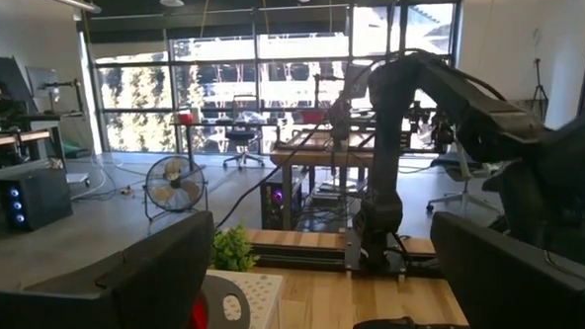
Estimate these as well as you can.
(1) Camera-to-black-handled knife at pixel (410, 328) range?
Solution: 0.5m
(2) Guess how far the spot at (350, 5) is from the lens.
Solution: 4.2m
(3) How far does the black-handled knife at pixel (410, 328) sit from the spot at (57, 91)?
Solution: 4.5m
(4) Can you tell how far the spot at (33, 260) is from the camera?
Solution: 2.4m
